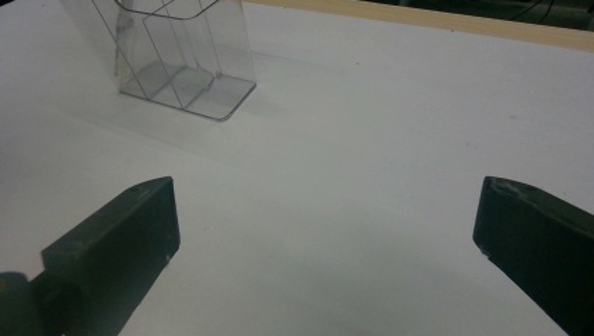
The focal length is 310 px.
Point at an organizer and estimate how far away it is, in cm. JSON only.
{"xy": [182, 55], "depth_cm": 21.5}
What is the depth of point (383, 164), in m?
0.211
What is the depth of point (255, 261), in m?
0.173
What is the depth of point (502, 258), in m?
0.082
